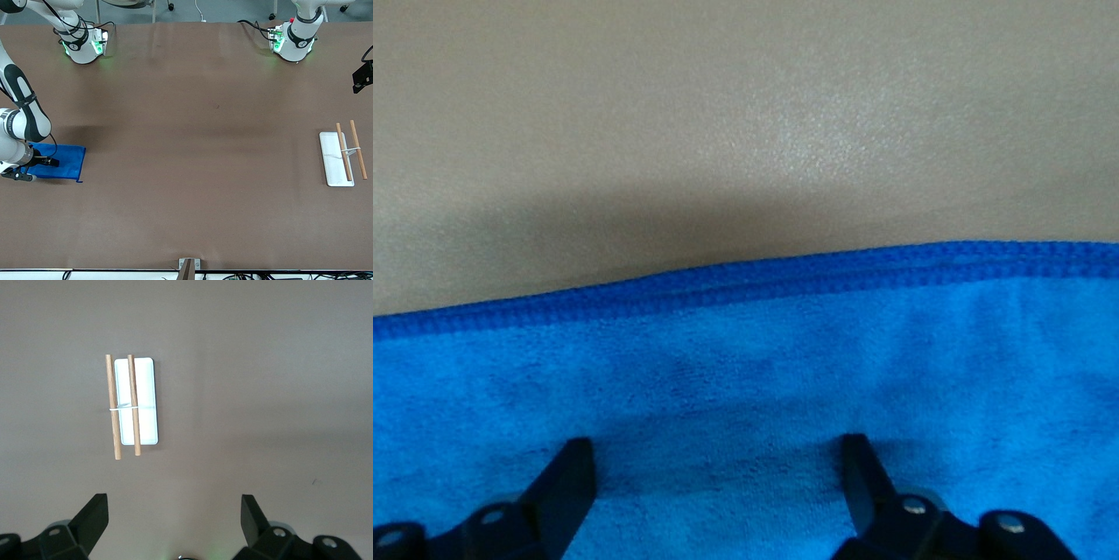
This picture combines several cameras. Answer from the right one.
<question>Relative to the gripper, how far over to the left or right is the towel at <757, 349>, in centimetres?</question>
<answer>right by 1.3 centimetres</answer>
